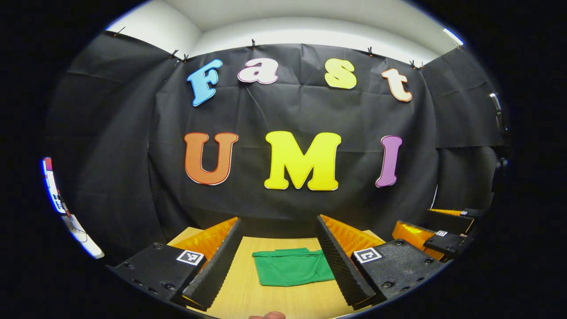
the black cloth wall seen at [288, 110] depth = 54.2 cm.
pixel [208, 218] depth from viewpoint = 55.1 cm.
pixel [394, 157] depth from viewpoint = 55.9 cm.
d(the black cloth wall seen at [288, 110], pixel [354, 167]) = 39.8 cm.
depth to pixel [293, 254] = 53.1 cm.
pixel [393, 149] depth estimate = 55.8 cm.
